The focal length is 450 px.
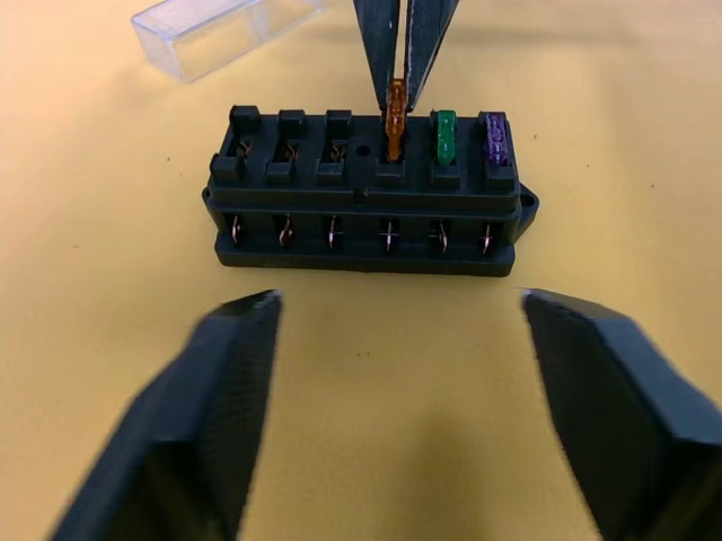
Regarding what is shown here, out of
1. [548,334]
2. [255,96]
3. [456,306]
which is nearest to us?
[548,334]

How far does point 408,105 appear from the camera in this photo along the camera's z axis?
0.400 feet

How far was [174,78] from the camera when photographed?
211 millimetres

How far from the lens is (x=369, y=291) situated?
0.137m

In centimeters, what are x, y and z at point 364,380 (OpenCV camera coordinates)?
(0.1, 3.0, 12.0)

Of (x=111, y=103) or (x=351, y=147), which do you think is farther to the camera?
(x=111, y=103)

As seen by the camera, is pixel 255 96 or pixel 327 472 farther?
pixel 255 96

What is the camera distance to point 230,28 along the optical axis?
20.9 cm

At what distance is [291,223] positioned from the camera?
134 millimetres

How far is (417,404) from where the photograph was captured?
0.377 ft

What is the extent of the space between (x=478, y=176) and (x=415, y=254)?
28 millimetres

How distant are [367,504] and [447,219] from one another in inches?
3.01

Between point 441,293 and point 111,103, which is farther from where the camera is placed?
point 111,103

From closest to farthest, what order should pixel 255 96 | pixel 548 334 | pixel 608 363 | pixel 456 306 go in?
pixel 608 363 < pixel 548 334 < pixel 456 306 < pixel 255 96

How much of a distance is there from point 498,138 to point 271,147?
0.066 meters

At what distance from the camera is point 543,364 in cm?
9.5

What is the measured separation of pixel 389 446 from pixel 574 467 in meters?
0.045

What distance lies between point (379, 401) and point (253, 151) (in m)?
0.082

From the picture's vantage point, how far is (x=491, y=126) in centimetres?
12.6

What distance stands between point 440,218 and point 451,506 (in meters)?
0.073

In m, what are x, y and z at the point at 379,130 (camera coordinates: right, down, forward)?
(0.006, -0.042, 0.136)

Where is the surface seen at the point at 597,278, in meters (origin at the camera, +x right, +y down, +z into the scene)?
(0.072, 0.003, 0.133)

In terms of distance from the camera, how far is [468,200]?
0.398 feet
